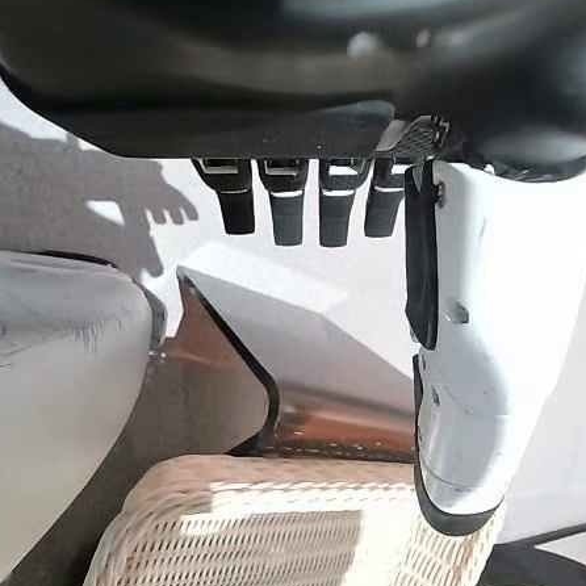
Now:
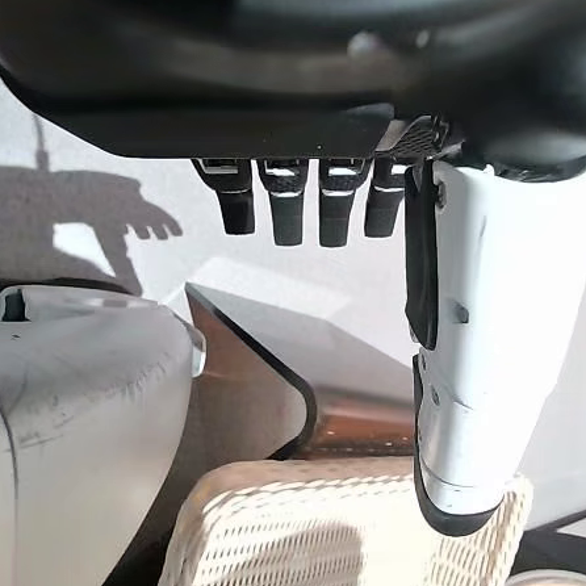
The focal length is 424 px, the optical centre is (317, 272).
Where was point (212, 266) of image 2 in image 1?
[205, 250]
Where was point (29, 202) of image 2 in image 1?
[21, 174]
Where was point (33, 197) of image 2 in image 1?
[25, 169]
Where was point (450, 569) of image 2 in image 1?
[414, 580]
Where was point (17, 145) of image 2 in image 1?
[12, 114]
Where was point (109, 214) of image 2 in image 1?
[103, 191]
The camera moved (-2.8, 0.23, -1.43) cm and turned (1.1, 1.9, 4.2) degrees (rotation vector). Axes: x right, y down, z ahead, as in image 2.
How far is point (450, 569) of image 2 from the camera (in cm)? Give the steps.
In image 1: (414, 580)
Lens distortion: small
Corrected for the turn = (414, 580) rotated by (-1.1, -1.9, -4.2) degrees = (423, 583)
Shift in x = 423 - 450 = -27 px
Pixels from centre = 423 - 317 = 106 px
Depth = (focal length × move right - pixels from centre × move ahead) / shift = (424 × (-2.8) - 106 × (-1.43)) / (-27) = (-1187.2 - (-151.58)) / (-27) = -1035.62 / (-27) = 38.4 cm
